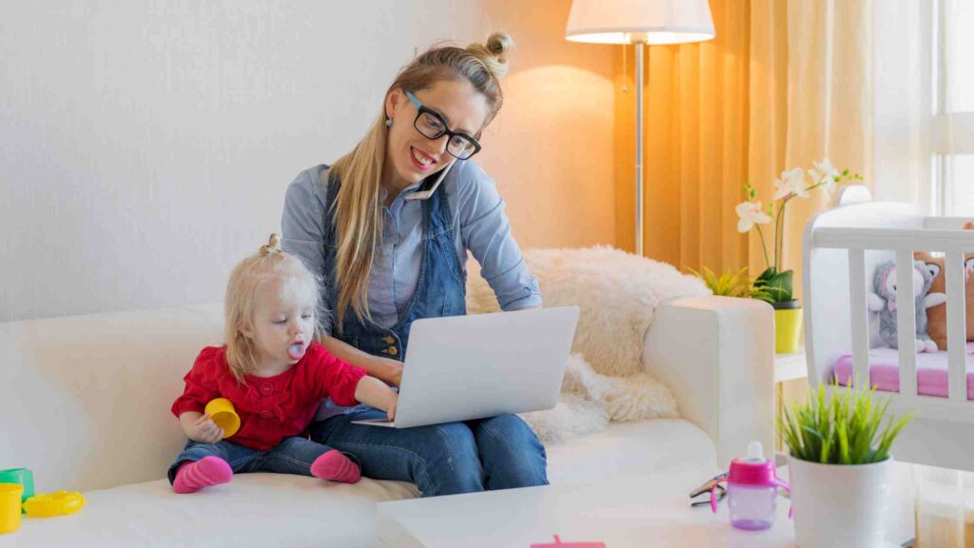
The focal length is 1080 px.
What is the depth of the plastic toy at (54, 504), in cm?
162.4
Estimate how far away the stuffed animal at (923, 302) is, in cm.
231.9
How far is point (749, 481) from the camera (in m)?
1.350
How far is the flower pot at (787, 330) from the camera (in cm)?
263.3
